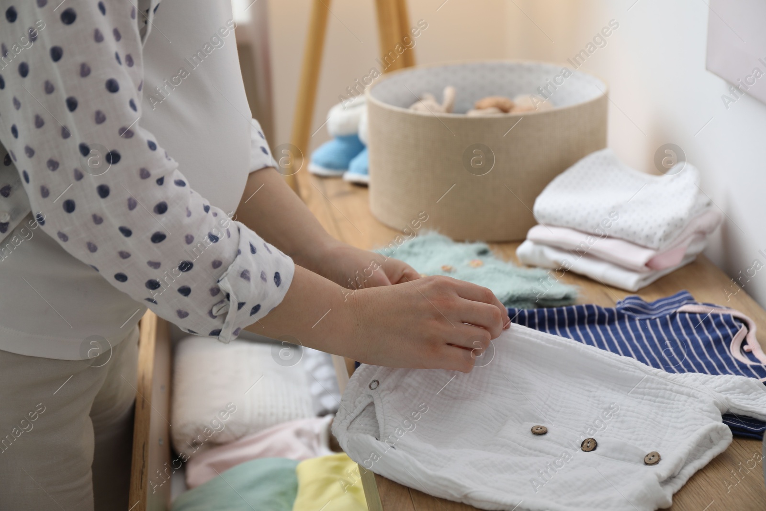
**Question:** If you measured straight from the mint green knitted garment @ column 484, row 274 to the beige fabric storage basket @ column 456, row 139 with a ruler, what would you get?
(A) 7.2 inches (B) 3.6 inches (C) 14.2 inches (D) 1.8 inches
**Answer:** (A) 7.2 inches

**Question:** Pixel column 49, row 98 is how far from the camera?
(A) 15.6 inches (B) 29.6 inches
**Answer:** (B) 29.6 inches

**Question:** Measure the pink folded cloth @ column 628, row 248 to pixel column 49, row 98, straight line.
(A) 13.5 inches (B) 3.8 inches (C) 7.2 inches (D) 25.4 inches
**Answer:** (D) 25.4 inches

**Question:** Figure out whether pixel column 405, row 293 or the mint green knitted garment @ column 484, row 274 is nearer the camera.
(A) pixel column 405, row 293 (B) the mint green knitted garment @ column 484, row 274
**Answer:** (A) pixel column 405, row 293

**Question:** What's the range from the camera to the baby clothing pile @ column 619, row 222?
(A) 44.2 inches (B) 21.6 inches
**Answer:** (A) 44.2 inches

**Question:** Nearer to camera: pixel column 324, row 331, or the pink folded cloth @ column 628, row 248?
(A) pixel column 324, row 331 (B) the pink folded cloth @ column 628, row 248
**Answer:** (A) pixel column 324, row 331

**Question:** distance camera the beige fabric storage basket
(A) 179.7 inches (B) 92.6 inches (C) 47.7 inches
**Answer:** (C) 47.7 inches

